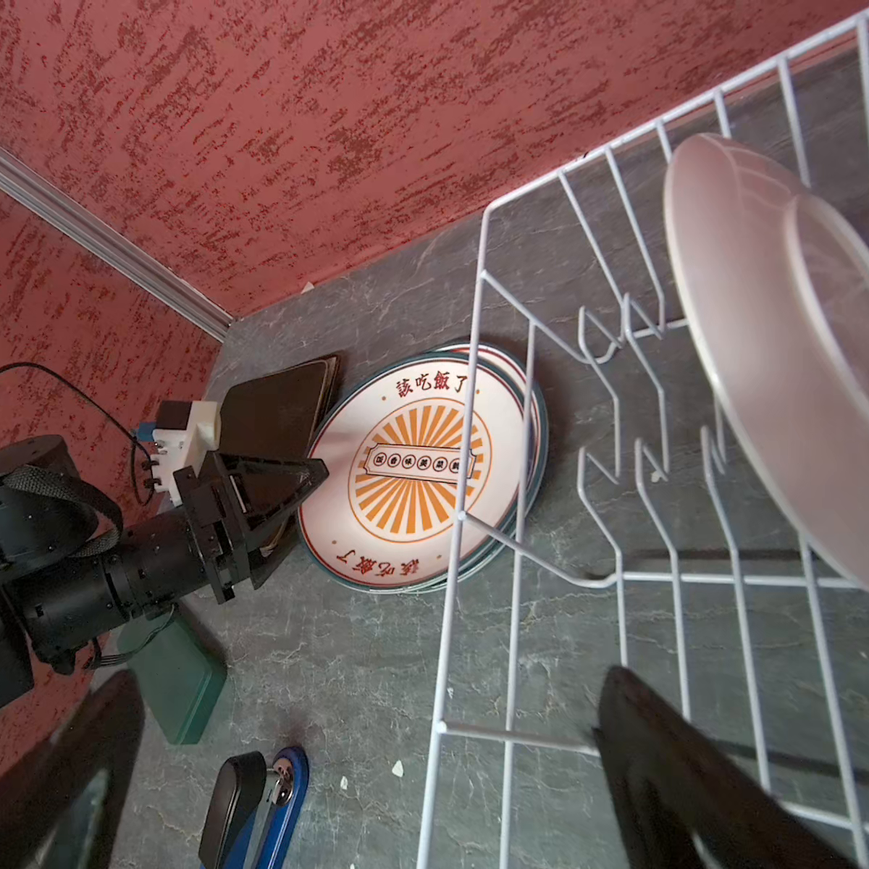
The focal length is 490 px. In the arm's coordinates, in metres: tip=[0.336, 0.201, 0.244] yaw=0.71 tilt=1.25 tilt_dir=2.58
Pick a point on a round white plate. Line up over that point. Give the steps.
Round white plate: pixel (812, 354)
Where the gripper would land: (680, 777)
Error right in the image ≈ 0.106 m
Error up in the image ≈ 0.088 m
Image right, in the arm's axes = (cos(yaw), sin(yaw)) = (cos(0.71), sin(0.71)) = (0.758, 0.652)
Image up, in the arm's axes = (-sin(yaw), cos(yaw)) = (-0.652, 0.758)
Move = error right × image right + error up × image up = 0.106 × (0.758, 0.652) + 0.088 × (-0.652, 0.758) = (0.023, 0.136) m
New position = tip + move = (0.336, 0.201) + (0.023, 0.136) = (0.359, 0.337) m
Distance to move = √(0.023² + 0.136²) = 0.138 m
Lined up to begin with (within 0.02 m)? 0.138 ≥ 0.02, so no
